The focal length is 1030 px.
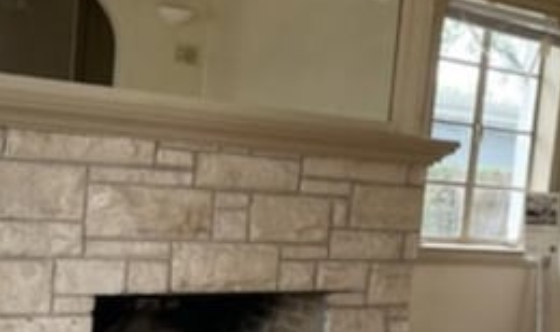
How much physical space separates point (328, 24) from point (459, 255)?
1.36 meters

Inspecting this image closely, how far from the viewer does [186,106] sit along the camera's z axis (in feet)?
12.7

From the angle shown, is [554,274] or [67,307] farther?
[554,274]

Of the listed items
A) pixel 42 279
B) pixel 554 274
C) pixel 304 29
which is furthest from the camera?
pixel 554 274

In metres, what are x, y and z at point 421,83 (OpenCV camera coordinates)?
(0.65, -0.38, 4.74)

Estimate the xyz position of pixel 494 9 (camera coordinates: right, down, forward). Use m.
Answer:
(1.05, -0.77, 4.96)

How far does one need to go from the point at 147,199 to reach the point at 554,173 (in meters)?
2.33

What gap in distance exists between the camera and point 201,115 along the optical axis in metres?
3.84

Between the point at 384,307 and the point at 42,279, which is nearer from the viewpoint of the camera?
the point at 42,279

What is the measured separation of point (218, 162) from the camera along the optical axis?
3.97 m

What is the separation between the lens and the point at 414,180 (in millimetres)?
4509

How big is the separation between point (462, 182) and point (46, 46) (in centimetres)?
218

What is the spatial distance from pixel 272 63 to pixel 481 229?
1557mm

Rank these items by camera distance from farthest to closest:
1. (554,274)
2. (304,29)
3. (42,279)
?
1. (554,274)
2. (304,29)
3. (42,279)

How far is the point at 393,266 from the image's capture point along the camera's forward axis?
14.7 feet

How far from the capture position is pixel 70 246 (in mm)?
3684

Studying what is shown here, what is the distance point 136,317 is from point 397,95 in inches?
59.1

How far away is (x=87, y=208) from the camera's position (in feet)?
12.2

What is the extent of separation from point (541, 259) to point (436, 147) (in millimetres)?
1147

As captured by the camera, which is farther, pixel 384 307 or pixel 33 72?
pixel 384 307

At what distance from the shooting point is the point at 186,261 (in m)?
3.94

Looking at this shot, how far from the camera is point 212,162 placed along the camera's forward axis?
13.0 ft

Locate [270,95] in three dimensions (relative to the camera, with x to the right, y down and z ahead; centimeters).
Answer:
(-3, -28, 421)
